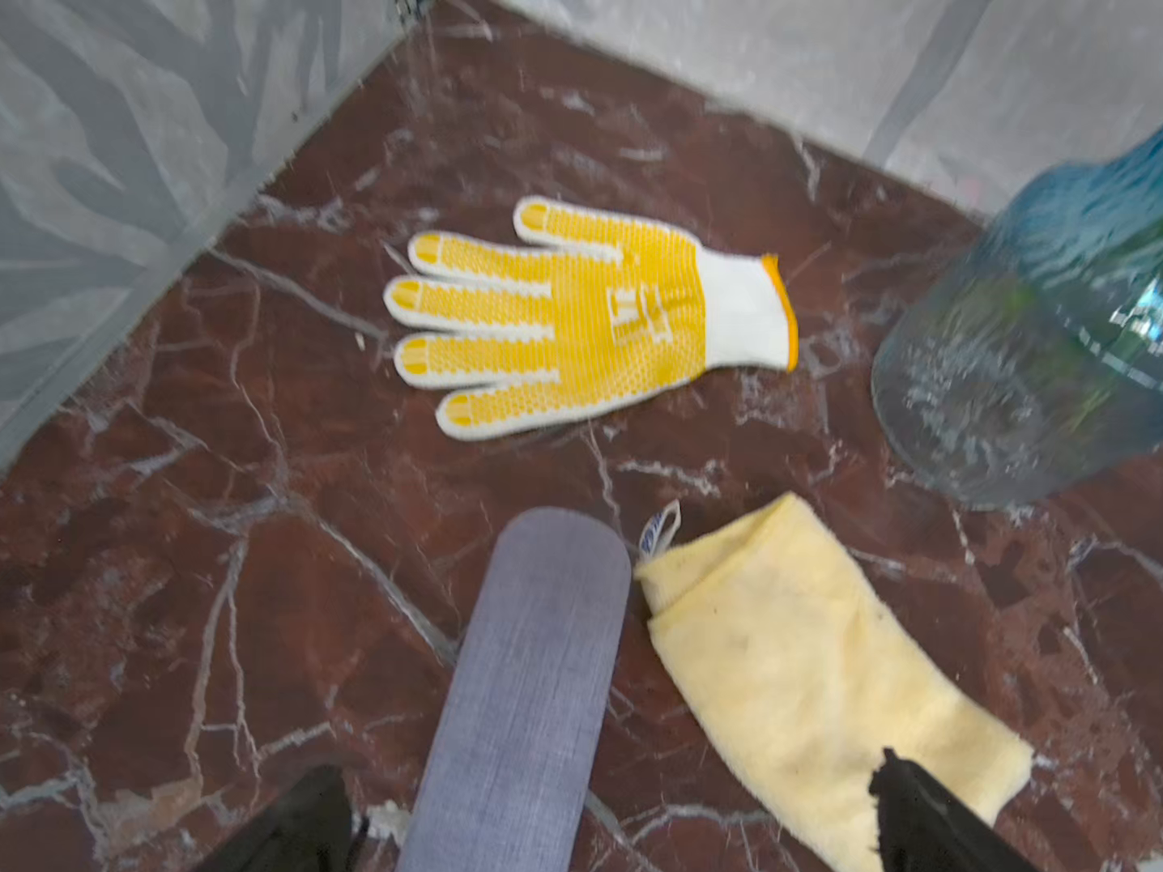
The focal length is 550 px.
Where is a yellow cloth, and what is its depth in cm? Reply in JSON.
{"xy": [804, 656], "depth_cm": 23.0}
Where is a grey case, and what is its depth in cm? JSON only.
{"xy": [509, 716], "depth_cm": 19.8}
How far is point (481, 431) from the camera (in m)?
0.27
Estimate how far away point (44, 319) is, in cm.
29.2
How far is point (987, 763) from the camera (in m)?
0.22
